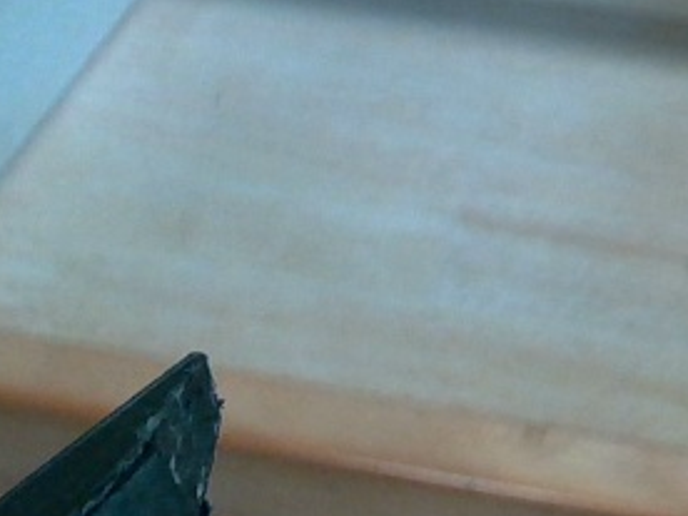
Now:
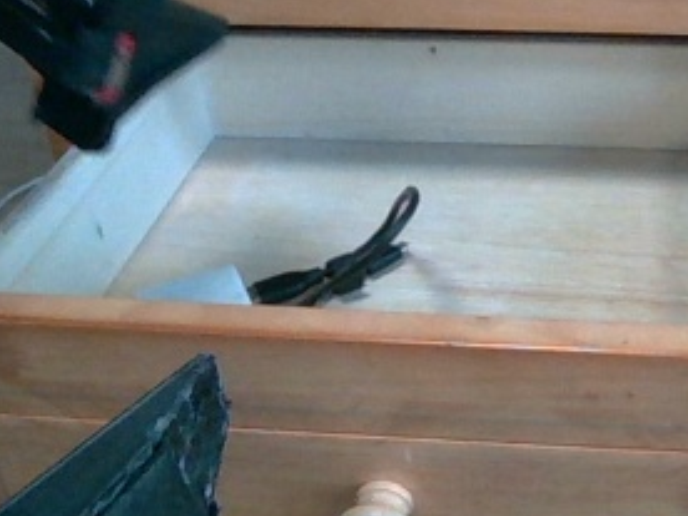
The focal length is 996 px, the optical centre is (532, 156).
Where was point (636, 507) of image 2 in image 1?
out of view
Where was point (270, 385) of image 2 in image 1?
hidden
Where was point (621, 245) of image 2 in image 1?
out of view
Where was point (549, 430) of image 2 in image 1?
out of view
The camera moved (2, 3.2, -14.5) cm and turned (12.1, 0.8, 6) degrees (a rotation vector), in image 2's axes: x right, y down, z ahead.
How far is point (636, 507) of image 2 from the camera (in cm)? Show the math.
Match in image 1: out of view, so can't triangulate
Depth ~ 32.5 cm
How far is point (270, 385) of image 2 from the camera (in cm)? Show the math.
Match in image 1: hidden, so can't triangulate
Depth ~ 30.7 cm
